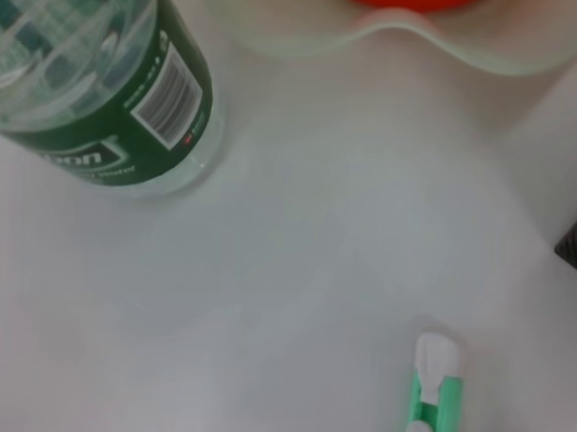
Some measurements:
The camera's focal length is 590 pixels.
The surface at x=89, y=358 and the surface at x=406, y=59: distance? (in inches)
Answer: Approximately 6.0 in.
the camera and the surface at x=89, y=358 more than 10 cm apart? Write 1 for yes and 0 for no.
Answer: 1
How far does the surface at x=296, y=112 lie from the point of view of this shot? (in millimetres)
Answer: Roughly 214 mm from the viewpoint.
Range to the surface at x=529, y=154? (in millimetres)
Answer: It's 202 mm away.
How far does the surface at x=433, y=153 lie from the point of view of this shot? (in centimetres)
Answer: Estimated at 20.6 cm.
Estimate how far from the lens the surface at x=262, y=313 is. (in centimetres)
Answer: About 20.2 cm from the camera.
